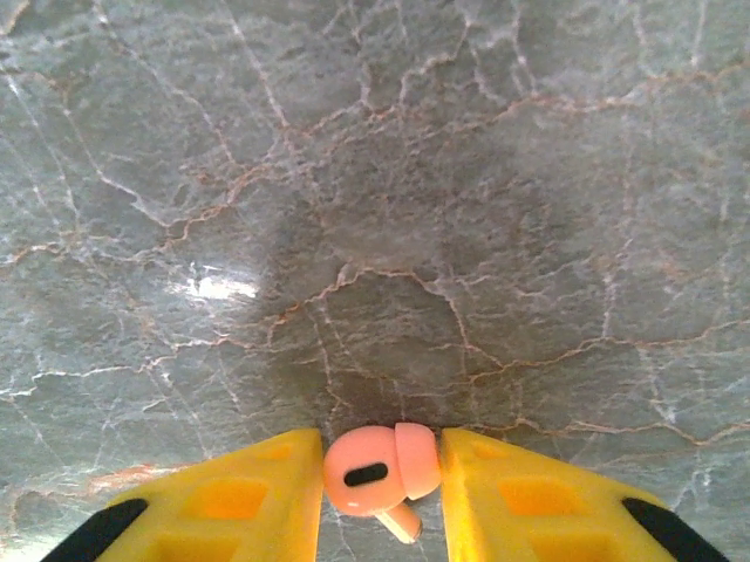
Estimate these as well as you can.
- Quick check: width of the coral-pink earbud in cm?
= 2.1
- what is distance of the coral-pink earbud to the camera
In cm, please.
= 8.3
